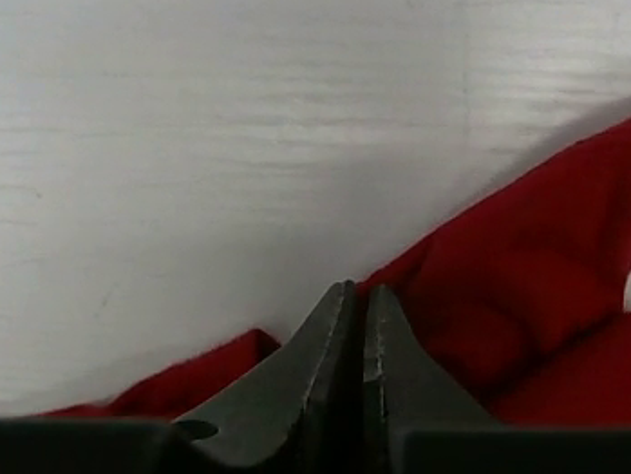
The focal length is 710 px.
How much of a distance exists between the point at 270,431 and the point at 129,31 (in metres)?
0.101

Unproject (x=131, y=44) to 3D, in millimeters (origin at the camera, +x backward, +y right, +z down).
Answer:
(-150, -38, -40)

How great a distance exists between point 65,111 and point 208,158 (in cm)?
3.2

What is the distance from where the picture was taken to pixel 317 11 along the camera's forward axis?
14.3 cm

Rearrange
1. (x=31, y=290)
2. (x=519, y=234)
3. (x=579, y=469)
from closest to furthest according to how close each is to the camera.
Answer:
(x=579, y=469) < (x=519, y=234) < (x=31, y=290)

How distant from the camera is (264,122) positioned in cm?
14.9

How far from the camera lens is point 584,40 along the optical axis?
5.41 inches

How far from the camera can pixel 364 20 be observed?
14.2 centimetres

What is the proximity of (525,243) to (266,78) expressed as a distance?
63 millimetres

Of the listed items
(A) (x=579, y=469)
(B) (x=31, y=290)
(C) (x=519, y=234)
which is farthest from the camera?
(B) (x=31, y=290)

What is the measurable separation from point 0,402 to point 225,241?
0.065 m

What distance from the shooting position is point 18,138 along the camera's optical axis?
0.156 m

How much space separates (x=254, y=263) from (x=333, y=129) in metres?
0.033

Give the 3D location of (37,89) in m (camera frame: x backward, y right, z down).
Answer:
(-0.154, -0.058, -0.031)

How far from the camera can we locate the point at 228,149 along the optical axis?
15.1cm

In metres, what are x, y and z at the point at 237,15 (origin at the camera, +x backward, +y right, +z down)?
(-0.146, -0.016, -0.045)

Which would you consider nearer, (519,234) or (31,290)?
(519,234)

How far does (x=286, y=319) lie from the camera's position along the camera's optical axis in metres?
0.156

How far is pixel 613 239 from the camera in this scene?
0.138 meters

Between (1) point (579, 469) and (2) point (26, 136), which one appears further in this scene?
(2) point (26, 136)

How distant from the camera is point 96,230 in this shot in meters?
0.158

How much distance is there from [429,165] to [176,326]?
65 mm

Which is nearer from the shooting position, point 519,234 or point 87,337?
point 519,234
